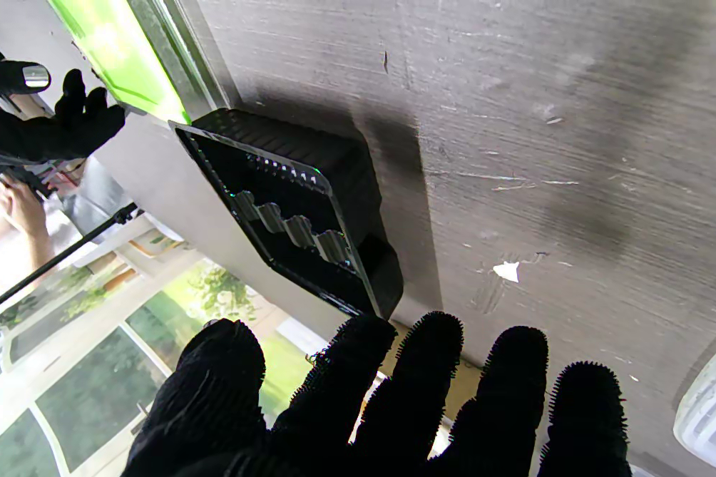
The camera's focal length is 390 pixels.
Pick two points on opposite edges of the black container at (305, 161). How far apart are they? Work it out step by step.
Real size ≈ 15.3 cm
Edge pixels: (253, 114), (392, 312)
Size in the image = √((392 - 253)² + (312 - 114)²) = 242 px
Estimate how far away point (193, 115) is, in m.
0.32
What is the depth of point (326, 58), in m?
0.17
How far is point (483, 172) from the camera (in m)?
0.16
